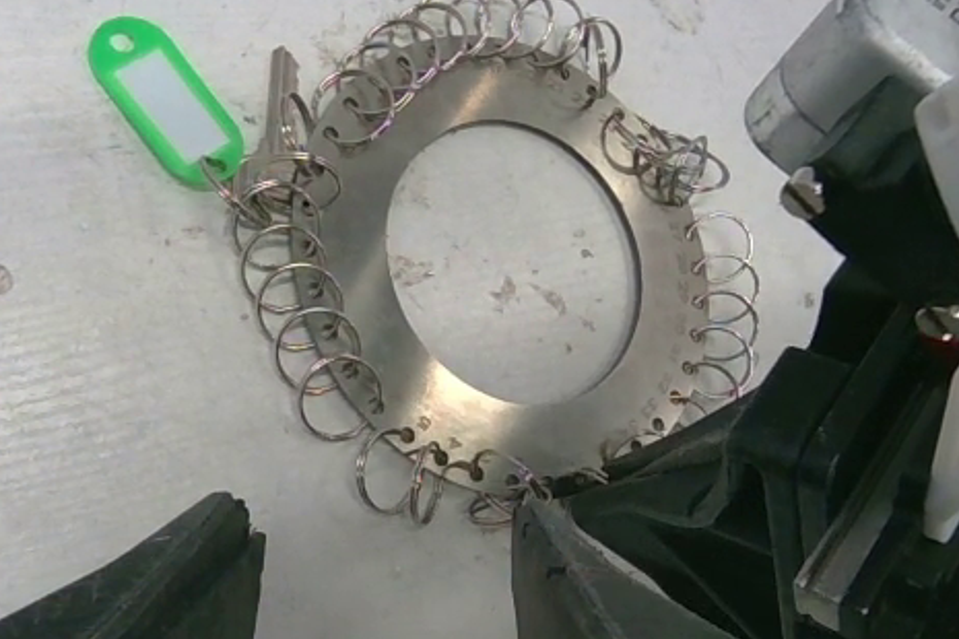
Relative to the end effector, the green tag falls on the left.
